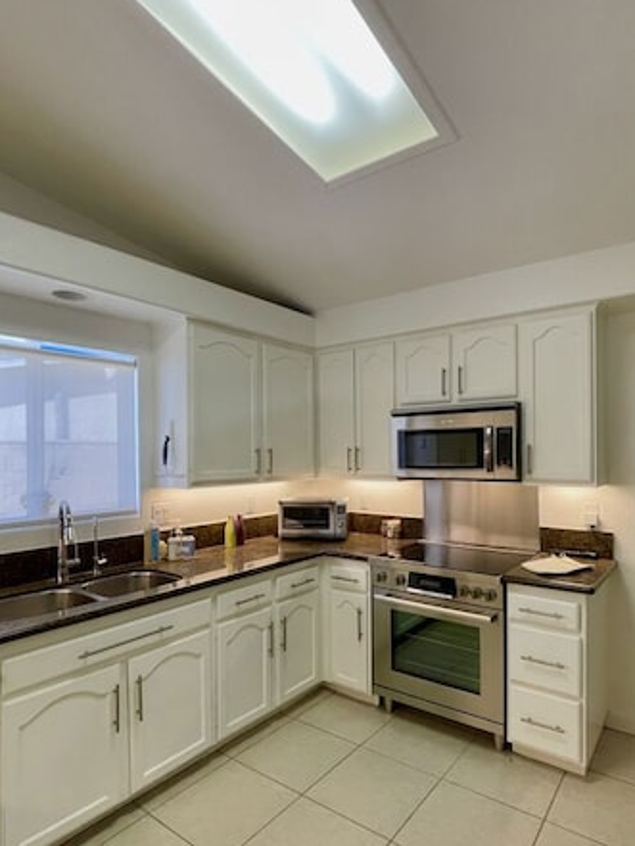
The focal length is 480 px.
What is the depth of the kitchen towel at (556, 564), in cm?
244.5
